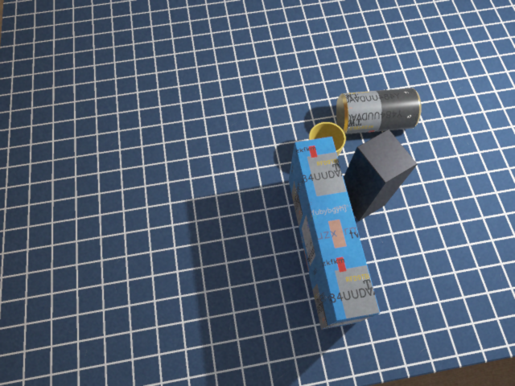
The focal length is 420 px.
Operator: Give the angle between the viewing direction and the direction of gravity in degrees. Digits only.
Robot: 22
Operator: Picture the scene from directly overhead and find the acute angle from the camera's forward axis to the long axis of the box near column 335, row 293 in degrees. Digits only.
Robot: 9
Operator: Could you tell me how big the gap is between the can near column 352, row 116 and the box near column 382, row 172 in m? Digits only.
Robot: 0.067
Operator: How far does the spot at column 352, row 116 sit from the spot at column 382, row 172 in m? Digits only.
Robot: 0.167
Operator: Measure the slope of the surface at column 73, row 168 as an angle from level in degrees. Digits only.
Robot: 0
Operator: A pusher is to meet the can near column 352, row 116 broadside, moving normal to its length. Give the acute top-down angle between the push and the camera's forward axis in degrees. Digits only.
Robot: 5
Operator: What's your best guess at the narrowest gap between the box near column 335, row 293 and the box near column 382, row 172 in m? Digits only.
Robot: 0.021
